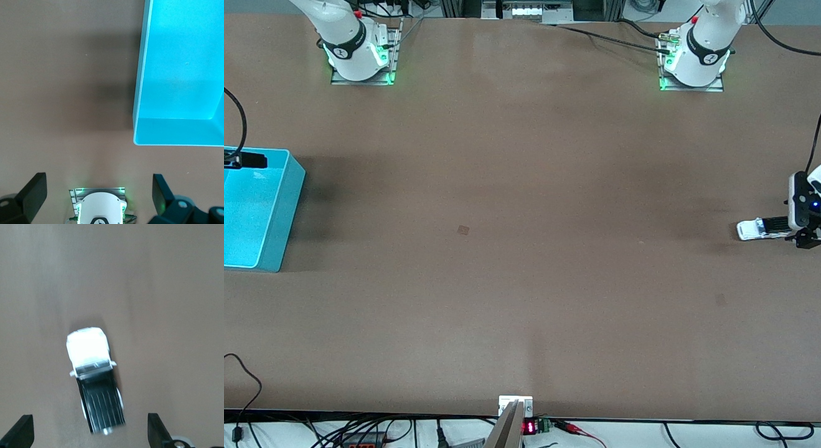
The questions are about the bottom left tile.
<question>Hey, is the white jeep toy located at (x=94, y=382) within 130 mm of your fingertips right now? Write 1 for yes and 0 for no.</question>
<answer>1</answer>
